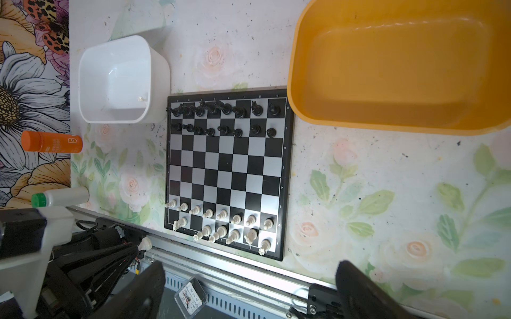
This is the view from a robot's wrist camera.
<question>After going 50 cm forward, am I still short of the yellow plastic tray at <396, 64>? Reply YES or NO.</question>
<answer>NO</answer>
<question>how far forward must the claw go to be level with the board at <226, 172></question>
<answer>25.2 cm</answer>
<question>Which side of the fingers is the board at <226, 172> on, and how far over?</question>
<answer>4.5 cm left</answer>
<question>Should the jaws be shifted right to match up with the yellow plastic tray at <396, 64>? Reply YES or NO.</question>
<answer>YES</answer>
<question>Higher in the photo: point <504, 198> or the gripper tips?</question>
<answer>point <504, 198></answer>
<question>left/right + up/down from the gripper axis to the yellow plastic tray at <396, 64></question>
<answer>21.4 cm right, then 9.7 cm up</answer>
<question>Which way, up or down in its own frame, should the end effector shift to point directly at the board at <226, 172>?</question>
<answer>down</answer>
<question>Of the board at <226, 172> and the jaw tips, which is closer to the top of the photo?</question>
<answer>the board at <226, 172></answer>
